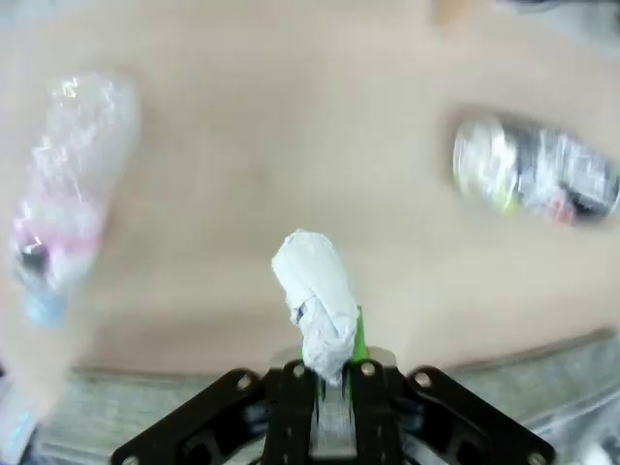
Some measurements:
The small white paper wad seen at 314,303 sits 4.6 in from the camera.
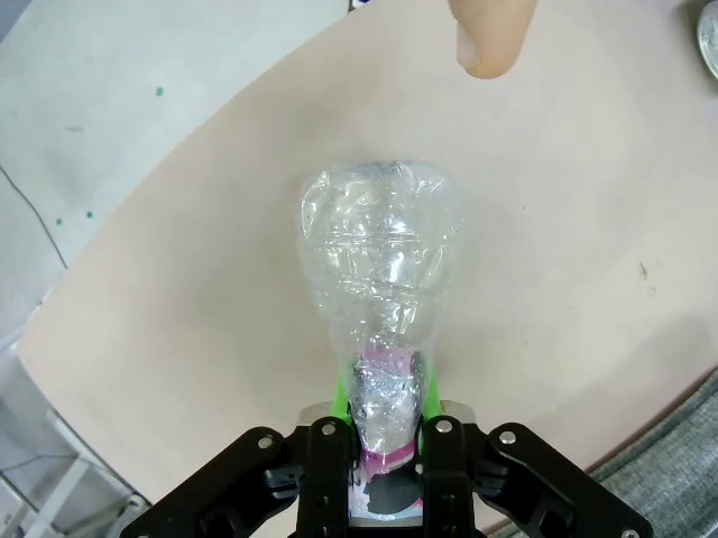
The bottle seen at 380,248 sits 4.4 in from the camera.
